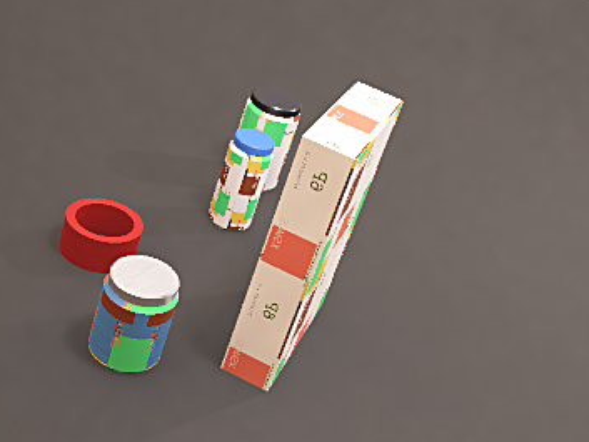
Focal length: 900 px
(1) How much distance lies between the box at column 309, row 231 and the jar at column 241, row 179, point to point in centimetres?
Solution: Around 34.2 centimeters
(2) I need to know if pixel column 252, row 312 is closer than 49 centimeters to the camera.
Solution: No
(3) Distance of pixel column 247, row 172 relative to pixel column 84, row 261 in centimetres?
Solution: Around 26.6 centimeters
